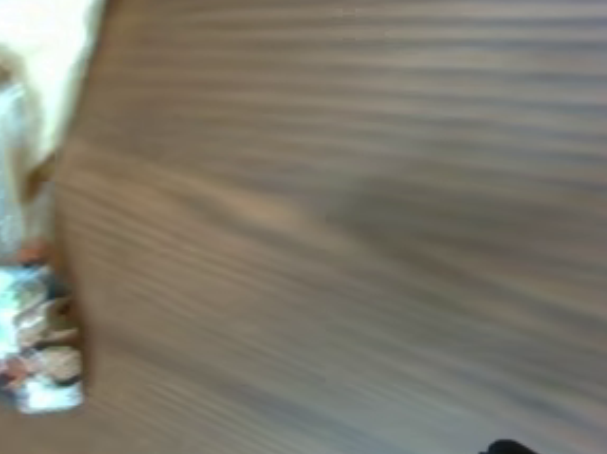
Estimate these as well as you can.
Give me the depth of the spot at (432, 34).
221 millimeters from the camera.

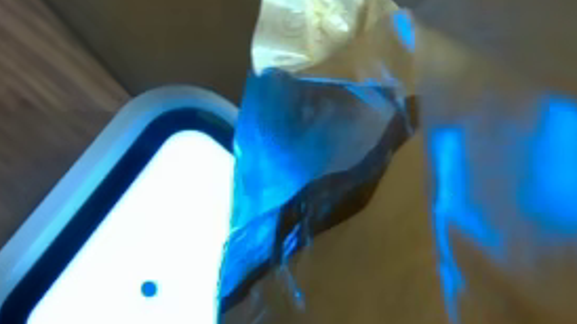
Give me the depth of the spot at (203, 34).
272 millimeters from the camera.

